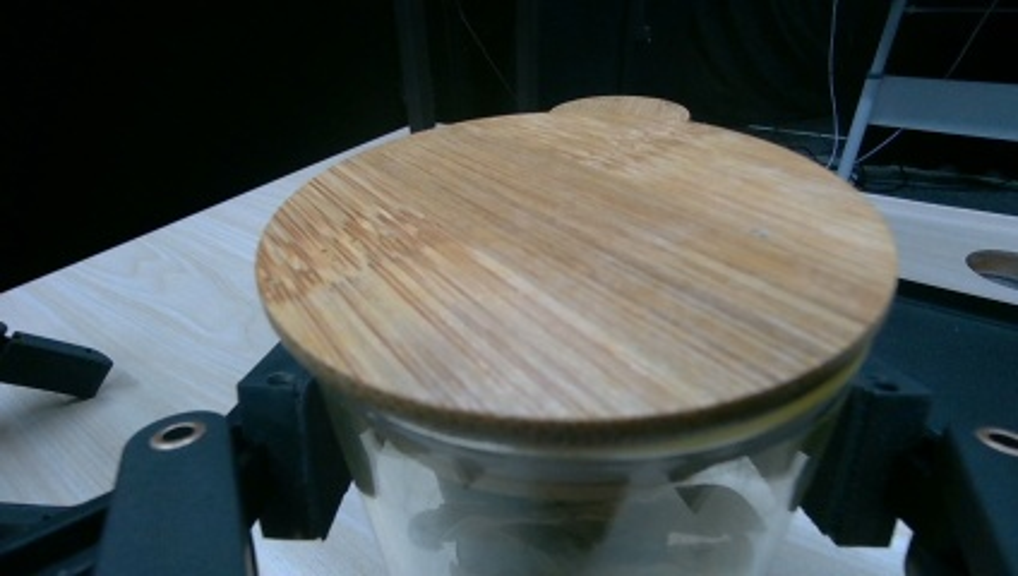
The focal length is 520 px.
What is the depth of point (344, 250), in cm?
6.8
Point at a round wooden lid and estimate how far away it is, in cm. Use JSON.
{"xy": [577, 262], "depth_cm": 6.4}
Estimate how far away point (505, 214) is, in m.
0.074
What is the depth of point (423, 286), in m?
0.061
